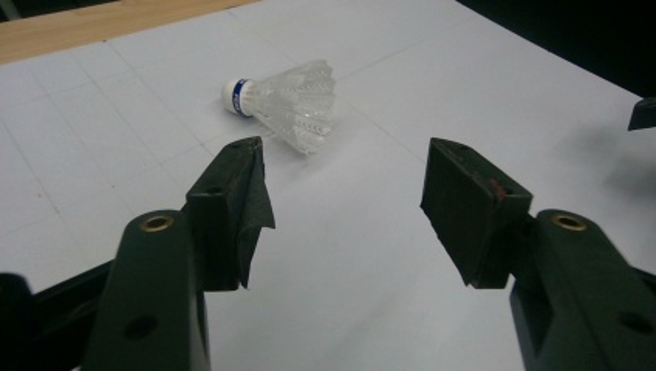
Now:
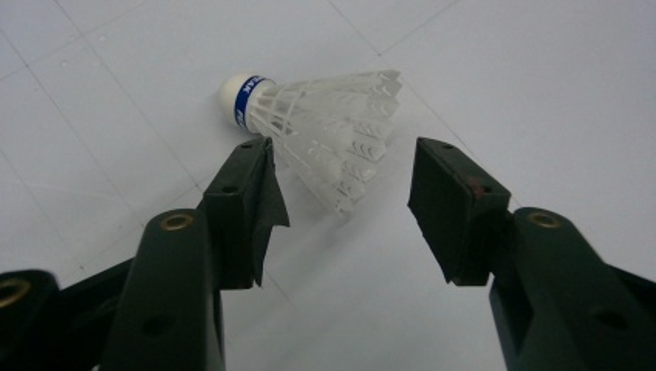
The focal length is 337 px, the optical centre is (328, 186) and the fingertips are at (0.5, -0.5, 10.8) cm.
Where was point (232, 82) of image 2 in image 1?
[229, 84]
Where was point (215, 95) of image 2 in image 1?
[219, 93]
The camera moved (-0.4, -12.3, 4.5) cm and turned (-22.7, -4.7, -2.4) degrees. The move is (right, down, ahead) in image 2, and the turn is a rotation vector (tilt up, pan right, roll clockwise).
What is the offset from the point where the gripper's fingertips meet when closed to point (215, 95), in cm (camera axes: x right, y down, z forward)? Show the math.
Same point in image 1: (219, 93)
Lens distortion: small
Without the rotation = (219, 93) rotated by (22.7, 4.7, 2.4) degrees = (236, -79)
Shift in y = -79 - 95 = -174 px
Pixels from centre = -79 - 186 = -265 px
Depth = (focal length * move down - pixels from centre * move ahead) / shift = (337 * (-12.3) - (-265) * 4.5) / (-174) = (-4145.1 - (-1192.5)) / (-174) = -2952.6 / (-174) = 17.0 cm
Right of the camera = (x - centre x) * depth / focal length = (215 - 328) * 17.0 / 337 = -5.7 cm
Down from the camera = (y - centre y) * depth / focal length = (95 - 186) * 17.0 / 337 = -4.6 cm
From the fingertips = (right, down, depth) - fingertips = (-5.7, -4.6, 17.0) - (0.5, -0.5, 10.8) = (-6.2, -4.1, 6.2) cm
Between the fingers? no
